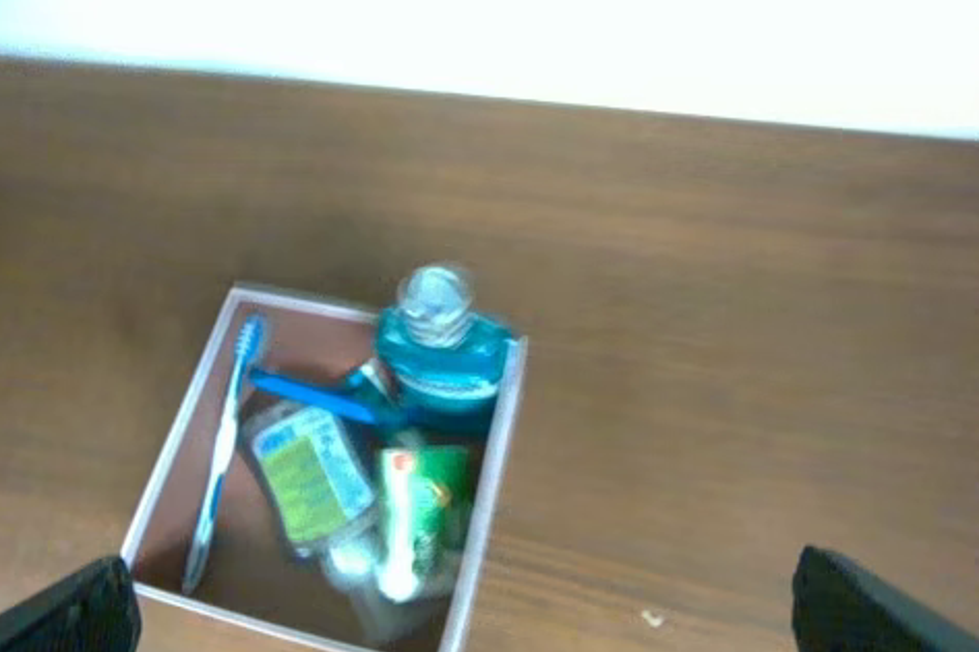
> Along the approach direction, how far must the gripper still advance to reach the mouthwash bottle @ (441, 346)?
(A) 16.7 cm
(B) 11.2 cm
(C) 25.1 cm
C
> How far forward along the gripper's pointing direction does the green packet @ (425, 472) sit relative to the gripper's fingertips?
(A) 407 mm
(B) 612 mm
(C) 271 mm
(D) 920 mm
C
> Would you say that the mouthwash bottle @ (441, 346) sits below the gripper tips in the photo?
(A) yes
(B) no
B
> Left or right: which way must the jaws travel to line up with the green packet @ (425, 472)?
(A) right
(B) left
B
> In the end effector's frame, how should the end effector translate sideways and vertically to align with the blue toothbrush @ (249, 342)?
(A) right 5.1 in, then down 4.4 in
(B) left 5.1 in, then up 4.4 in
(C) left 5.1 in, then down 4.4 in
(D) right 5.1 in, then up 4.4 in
C
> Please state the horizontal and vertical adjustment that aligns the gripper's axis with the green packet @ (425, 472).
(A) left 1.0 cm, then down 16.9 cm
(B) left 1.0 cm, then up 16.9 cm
A
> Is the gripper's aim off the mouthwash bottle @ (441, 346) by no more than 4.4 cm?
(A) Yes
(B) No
B
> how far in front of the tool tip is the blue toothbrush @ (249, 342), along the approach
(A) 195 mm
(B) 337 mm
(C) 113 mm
B
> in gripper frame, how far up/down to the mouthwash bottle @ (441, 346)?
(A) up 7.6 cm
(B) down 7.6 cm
B
